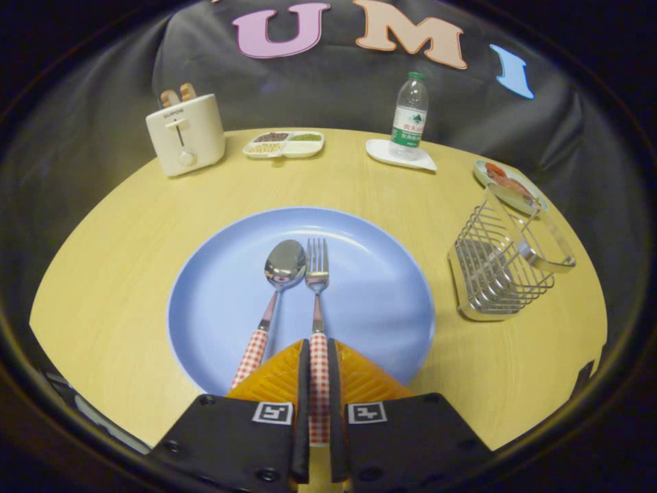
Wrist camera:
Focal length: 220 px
- Tell me if the fork is nearer to the camera than 300 mm.
- yep
- Given 150 mm, is the spoon nearer the camera than that?
- nope
- In this picture, how far from the camera is the cream toaster? Tell me briefly.
- Along the camera's viewing axis, the cream toaster is 277 mm out.
- Locate a blue plate with one point.
- [374, 302]
